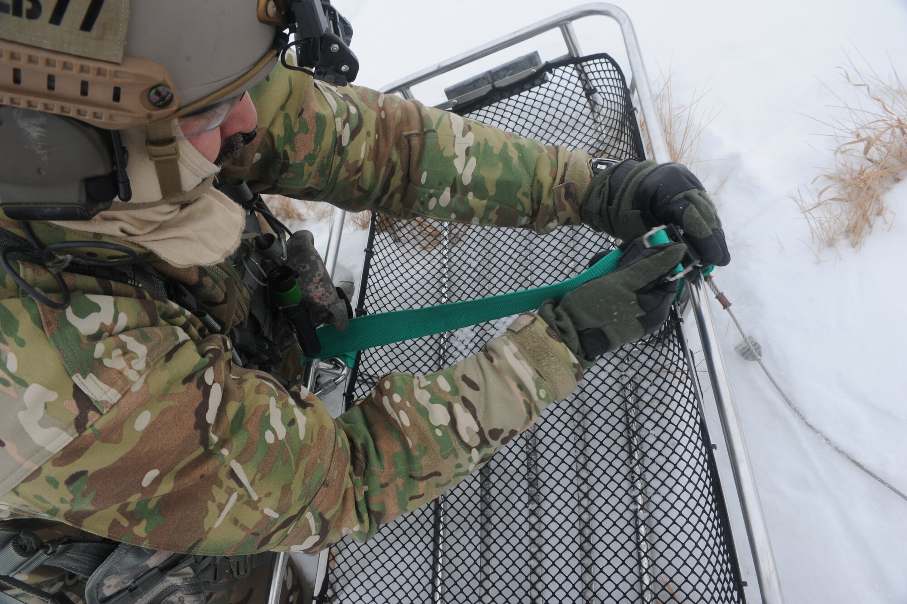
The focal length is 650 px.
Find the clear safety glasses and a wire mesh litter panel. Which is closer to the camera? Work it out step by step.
Clear safety glasses: pixel (205, 119), depth: about 60.5 cm
Wire mesh litter panel: pixel (585, 450), depth: about 96.2 cm
Depths: 60.5 < 96.2
Closer: clear safety glasses
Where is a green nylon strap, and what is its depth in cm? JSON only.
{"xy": [451, 312], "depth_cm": 93.1}
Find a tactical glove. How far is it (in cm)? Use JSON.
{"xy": [617, 303], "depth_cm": 76.0}
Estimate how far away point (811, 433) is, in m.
1.09
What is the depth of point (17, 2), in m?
0.48
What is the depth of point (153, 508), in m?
0.61
